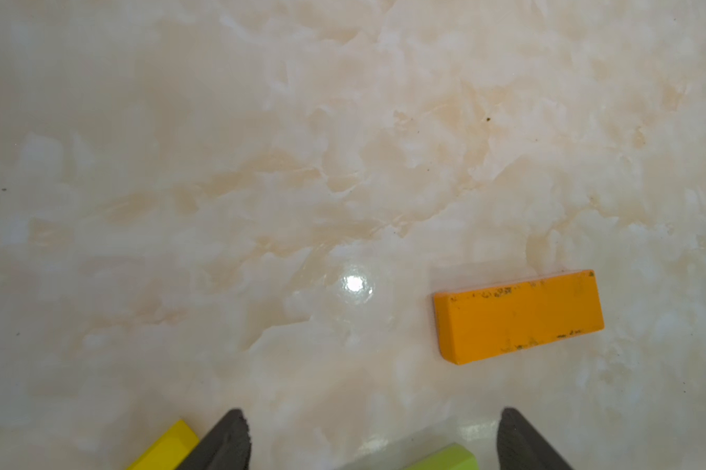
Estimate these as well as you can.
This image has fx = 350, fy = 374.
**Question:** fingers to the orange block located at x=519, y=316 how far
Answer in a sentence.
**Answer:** The straight-line distance between the gripper tips and the orange block located at x=519, y=316 is 3.7 inches.

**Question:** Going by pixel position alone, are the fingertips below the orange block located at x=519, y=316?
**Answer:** Yes.

